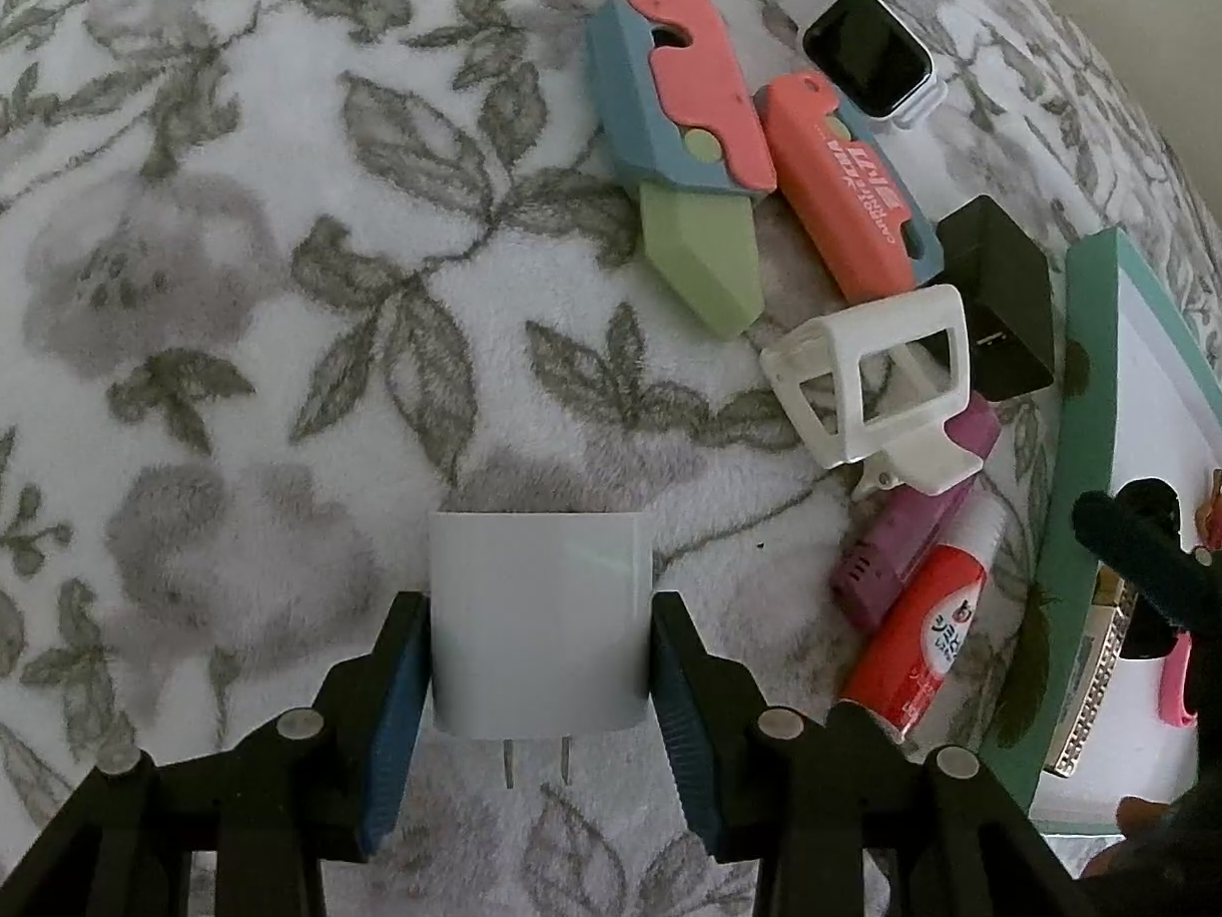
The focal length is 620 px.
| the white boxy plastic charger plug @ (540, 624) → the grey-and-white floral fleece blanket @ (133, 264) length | 0.13 meters |
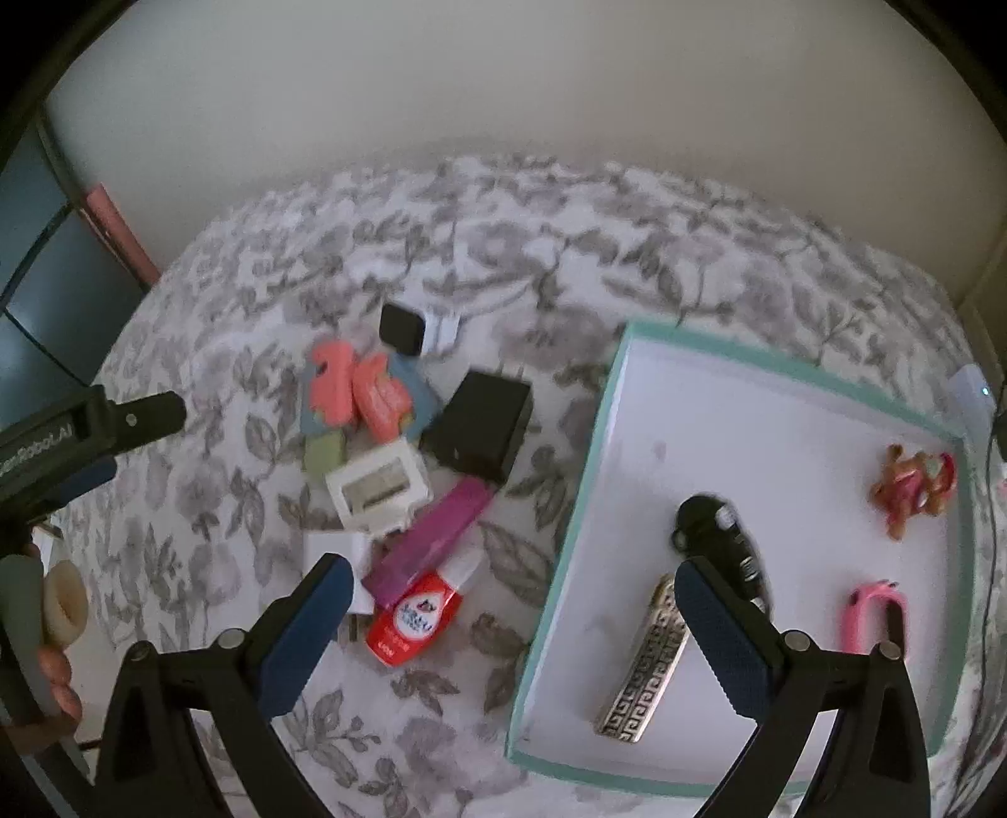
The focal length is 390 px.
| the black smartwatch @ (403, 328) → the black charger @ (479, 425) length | 0.09 meters |
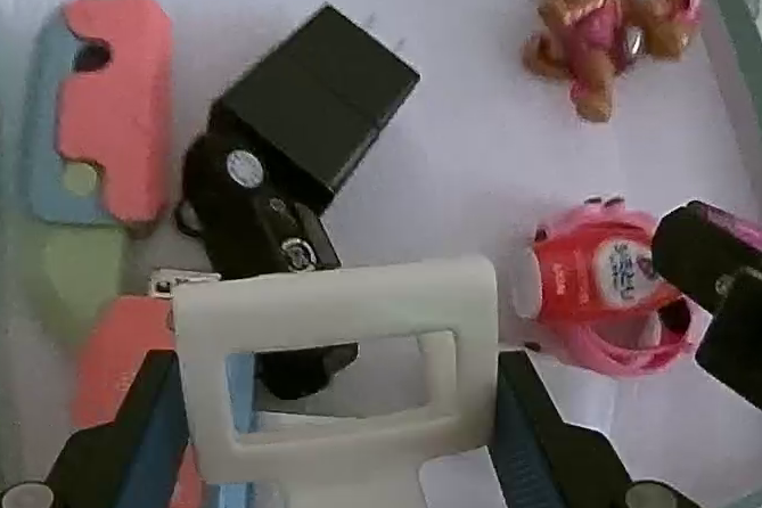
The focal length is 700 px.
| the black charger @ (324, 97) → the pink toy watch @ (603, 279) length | 0.09 meters |
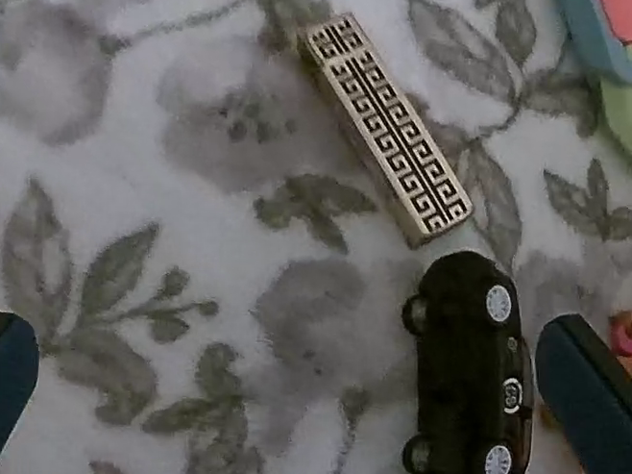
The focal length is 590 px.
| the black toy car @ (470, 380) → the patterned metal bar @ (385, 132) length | 0.08 meters |
